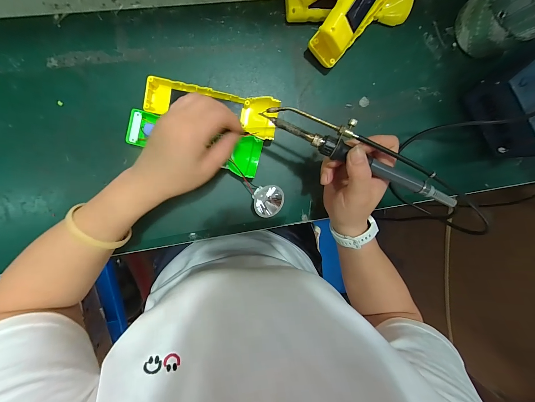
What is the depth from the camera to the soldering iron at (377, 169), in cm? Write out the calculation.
Opposite edges: (275, 126), (454, 199)
Actual size across the view ≈ 19.7 cm
Size in the image = √((454 - 275)² + (199 - 126)²) = 193 px
Focal length ≈ 240 px
Depth = focal length · actual size / size in the image = 240 · 19.7 / 193 = 24.5 cm
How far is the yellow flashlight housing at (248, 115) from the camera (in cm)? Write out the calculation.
Opposite edges: (143, 101), (275, 126)
Actual size across the view ≈ 17.1 cm
Size in the image = √((275 - 143)² + (126 - 101)²) = 134 px
Depth = focal length · actual size / size in the image = 240 · 17.1 / 134 = 30.6 cm
